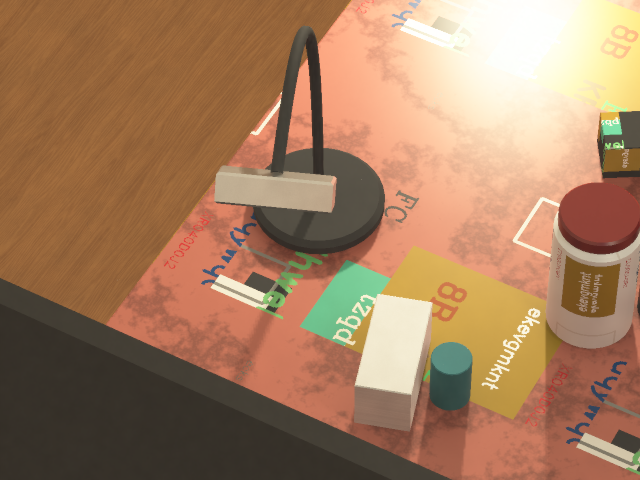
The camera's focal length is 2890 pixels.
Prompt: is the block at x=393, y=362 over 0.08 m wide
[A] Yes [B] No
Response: B

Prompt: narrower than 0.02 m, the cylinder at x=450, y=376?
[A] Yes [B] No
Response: B

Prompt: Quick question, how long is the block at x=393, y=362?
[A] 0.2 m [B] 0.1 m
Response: B

